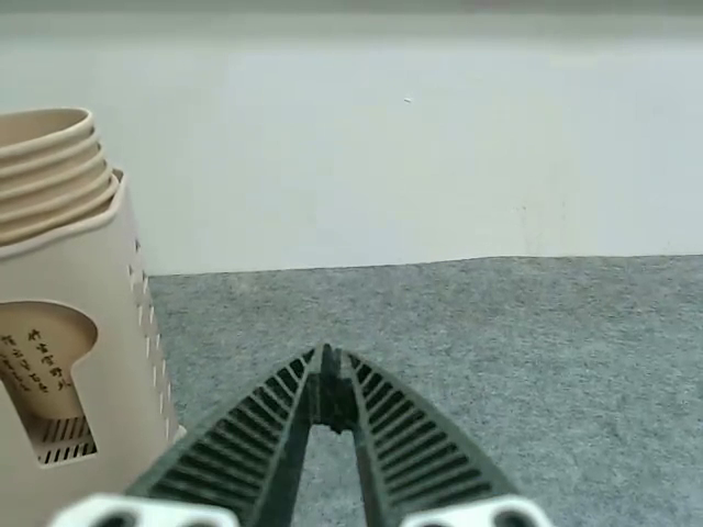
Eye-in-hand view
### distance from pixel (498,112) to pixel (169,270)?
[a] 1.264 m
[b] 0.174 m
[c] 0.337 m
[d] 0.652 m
c

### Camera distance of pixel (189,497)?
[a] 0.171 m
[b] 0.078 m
b

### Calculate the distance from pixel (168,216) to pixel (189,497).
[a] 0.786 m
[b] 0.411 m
b

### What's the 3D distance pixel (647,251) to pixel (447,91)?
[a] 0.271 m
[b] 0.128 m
a

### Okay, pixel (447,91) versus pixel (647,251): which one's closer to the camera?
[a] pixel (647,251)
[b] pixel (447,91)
b

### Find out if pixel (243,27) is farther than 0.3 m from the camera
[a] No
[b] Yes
b

